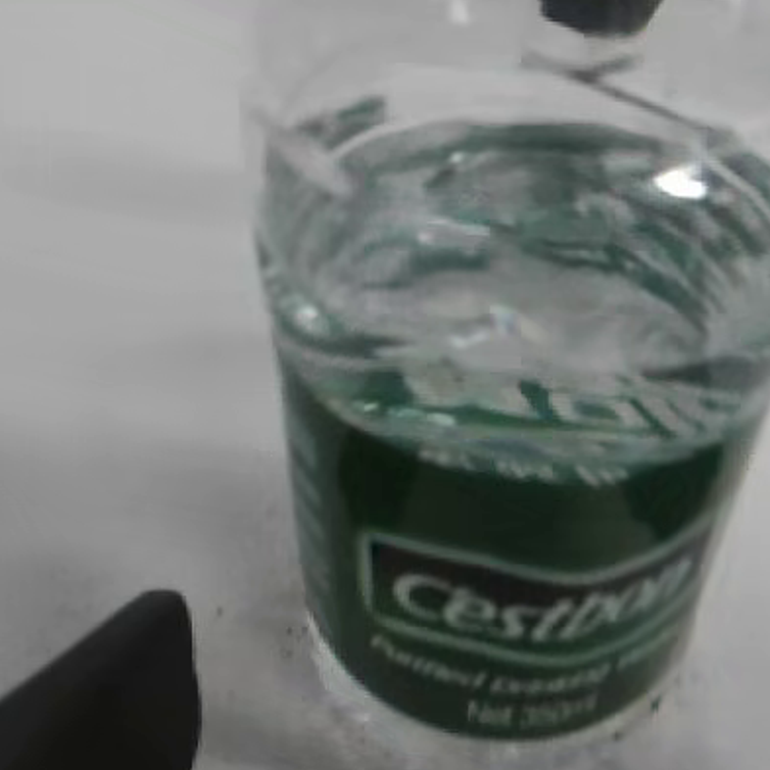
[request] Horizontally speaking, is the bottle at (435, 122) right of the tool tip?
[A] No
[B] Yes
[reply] A
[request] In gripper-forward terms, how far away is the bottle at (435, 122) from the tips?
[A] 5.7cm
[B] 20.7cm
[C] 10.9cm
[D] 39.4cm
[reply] B
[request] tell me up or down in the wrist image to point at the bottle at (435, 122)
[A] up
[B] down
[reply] A
